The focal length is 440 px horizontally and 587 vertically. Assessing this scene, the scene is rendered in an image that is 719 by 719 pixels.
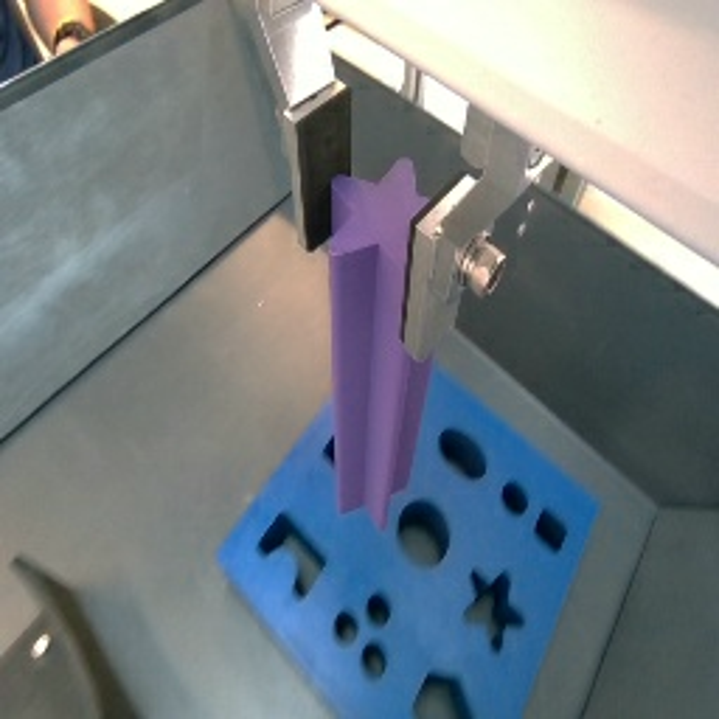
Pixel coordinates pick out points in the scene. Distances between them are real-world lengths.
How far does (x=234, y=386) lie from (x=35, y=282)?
22.2cm

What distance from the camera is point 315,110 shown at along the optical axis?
0.417 feet

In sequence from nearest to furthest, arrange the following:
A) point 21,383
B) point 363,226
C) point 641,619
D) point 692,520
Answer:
point 363,226, point 641,619, point 692,520, point 21,383

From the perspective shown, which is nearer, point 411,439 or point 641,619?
point 411,439

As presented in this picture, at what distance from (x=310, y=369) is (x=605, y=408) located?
0.977ft

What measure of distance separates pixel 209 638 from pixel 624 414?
1.319 ft

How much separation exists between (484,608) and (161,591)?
282 mm

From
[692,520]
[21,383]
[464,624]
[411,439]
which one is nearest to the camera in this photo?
[411,439]

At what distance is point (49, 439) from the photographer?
0.445m

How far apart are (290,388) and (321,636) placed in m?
0.203

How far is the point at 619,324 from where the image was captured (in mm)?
381

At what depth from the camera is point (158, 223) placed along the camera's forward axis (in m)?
0.516

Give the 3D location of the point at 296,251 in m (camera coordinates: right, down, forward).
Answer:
(-0.070, -0.103, 0.559)

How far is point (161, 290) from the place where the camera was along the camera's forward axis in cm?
51.8

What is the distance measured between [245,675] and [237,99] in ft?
1.622

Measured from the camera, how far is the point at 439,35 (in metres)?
0.079

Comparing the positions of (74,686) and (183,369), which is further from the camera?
(183,369)

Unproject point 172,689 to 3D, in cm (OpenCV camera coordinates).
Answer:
(-14.5, 20.1, 35.1)

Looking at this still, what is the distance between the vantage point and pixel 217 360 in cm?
48.8

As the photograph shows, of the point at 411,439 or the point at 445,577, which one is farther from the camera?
the point at 445,577

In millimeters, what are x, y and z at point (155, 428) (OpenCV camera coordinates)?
(-202, 54, 452)

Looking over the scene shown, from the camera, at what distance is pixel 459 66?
0.078 metres

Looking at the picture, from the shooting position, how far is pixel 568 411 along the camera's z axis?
44.6 cm
